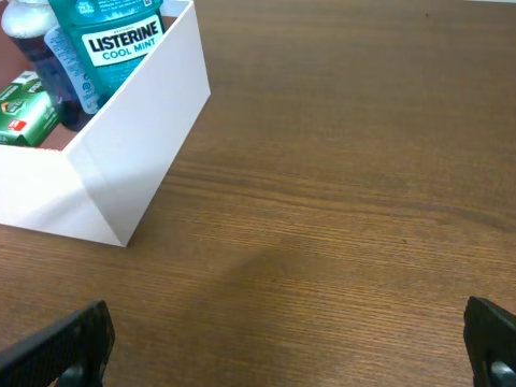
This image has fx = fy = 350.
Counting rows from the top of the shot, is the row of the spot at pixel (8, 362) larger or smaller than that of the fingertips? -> The row number is larger for the spot at pixel (8, 362).
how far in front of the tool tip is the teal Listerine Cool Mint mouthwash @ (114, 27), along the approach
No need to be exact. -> Along where the gripper points, the separation between its tips and the teal Listerine Cool Mint mouthwash @ (114, 27) is 20 centimetres.
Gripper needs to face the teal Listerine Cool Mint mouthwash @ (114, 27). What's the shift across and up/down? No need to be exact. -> Getting the TCP in line with the teal Listerine Cool Mint mouthwash @ (114, 27) takes 12 centimetres to the left and 8 centimetres up.
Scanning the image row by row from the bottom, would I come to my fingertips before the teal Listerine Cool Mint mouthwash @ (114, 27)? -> Yes.
